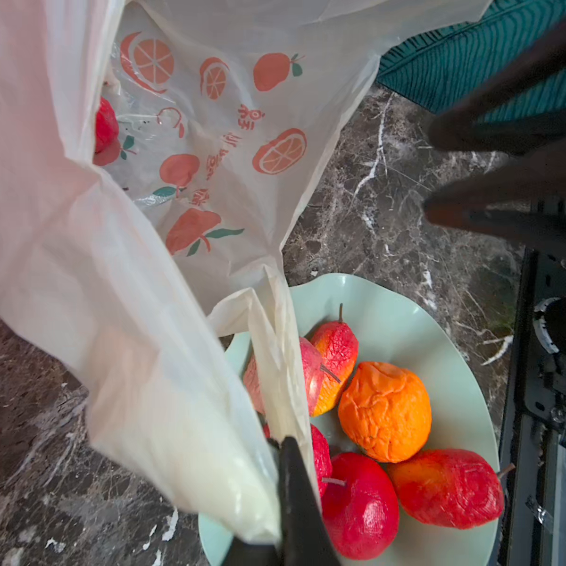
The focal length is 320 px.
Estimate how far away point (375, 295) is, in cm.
26.9
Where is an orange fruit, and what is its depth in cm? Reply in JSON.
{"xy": [384, 405], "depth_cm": 23.0}
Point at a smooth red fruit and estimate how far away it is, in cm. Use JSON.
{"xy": [446, 484], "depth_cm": 20.8}
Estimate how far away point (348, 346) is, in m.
0.258
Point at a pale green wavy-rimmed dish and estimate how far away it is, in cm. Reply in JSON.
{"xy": [403, 338], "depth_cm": 27.8}
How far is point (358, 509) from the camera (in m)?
0.211
